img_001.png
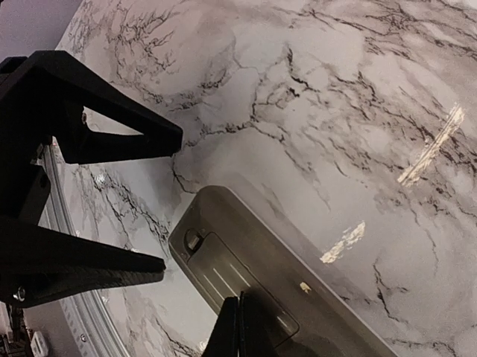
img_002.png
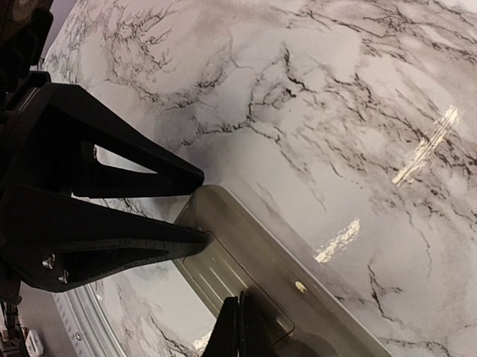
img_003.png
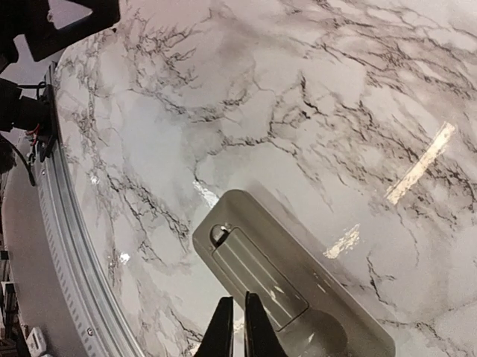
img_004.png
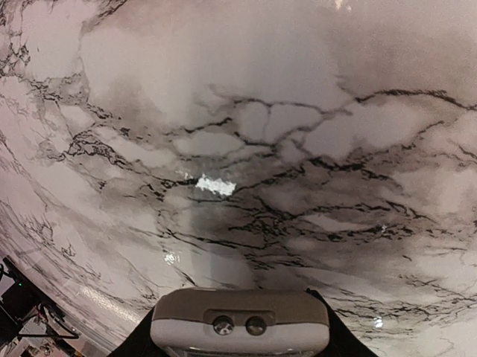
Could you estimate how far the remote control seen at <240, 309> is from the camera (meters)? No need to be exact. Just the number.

0.06

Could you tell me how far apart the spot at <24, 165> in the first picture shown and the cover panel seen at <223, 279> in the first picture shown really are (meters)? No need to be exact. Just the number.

0.11

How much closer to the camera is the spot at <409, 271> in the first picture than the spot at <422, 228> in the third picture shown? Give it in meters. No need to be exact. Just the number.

0.02

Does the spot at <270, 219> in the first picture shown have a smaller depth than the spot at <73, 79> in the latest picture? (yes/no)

no

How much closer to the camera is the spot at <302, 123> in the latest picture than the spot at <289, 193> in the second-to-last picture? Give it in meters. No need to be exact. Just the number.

0.08

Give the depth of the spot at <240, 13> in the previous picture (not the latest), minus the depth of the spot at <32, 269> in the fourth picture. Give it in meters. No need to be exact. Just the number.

-0.10

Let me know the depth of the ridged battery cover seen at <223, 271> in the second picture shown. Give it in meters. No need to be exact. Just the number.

0.10

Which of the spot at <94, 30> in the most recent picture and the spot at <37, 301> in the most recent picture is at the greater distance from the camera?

spot at <37, 301> in the most recent picture

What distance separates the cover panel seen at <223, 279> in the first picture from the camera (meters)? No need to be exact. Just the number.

0.10

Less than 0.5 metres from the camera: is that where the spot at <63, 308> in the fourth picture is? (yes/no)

yes

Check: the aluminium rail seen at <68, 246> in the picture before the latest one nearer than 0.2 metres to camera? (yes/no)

no

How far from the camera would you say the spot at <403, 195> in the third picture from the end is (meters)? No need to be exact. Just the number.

0.09

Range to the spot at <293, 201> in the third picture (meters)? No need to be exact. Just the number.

0.14

